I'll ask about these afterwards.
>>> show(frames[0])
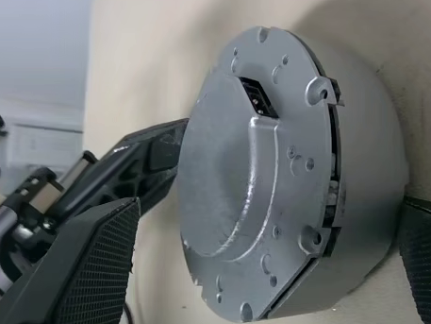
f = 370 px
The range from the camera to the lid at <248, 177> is 9.8 cm.
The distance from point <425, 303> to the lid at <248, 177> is 5.0 cm.
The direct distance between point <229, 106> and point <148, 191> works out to 6.6 cm.
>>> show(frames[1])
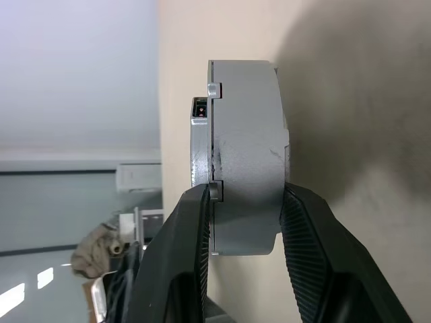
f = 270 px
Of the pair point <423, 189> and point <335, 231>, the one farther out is point <423, 189>.
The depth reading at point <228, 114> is 9.4 cm.
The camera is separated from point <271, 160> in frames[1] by 8.8 cm.
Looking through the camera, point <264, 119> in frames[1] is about 9.1 cm away.
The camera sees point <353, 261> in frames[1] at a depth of 6.1 cm.
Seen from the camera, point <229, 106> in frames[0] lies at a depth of 11.0 cm.
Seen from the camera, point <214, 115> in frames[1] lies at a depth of 9.4 cm.
